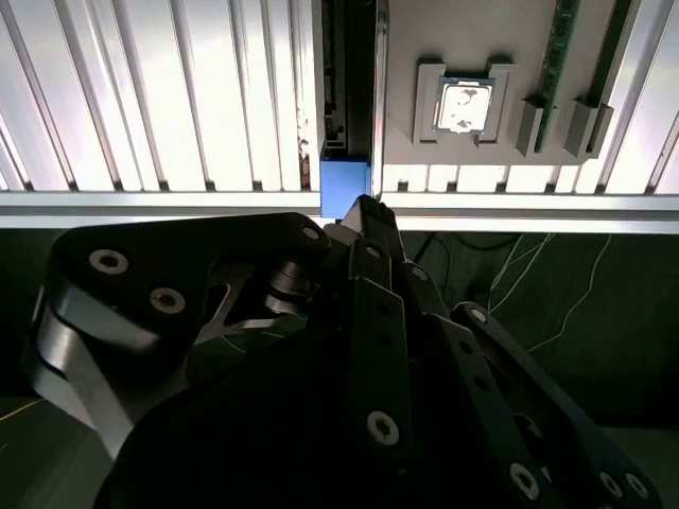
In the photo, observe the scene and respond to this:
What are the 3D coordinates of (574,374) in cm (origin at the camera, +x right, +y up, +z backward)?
(94.9, -49.2, -166.9)

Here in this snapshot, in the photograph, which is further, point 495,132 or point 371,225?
point 495,132

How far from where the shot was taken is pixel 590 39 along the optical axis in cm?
27.1

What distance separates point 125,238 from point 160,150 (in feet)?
0.94

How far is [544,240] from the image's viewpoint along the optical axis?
4.390 feet

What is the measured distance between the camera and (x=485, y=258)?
1375 mm

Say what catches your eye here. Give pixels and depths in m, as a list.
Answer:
- disk (349, 95): 0.158 m
- grey holder plate (424, 32): 0.274 m
- memory stick (559, 54): 0.260 m
- processor chip (464, 106): 0.288 m

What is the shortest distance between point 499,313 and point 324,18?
1505 millimetres

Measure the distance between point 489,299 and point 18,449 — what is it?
5.888 feet

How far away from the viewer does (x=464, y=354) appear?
91 millimetres

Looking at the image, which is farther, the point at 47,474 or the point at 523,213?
the point at 47,474

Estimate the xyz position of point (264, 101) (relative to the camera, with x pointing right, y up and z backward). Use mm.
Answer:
(-55, 113, -312)

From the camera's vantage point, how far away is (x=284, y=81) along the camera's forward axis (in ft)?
0.99

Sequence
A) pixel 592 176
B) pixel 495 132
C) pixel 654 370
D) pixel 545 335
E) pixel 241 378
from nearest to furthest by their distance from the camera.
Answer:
pixel 241 378 → pixel 495 132 → pixel 592 176 → pixel 545 335 → pixel 654 370

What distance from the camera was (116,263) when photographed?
0.248 ft

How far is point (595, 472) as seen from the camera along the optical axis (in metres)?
0.08

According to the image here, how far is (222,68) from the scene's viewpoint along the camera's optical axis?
30.0 centimetres

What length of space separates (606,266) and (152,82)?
4.933 feet
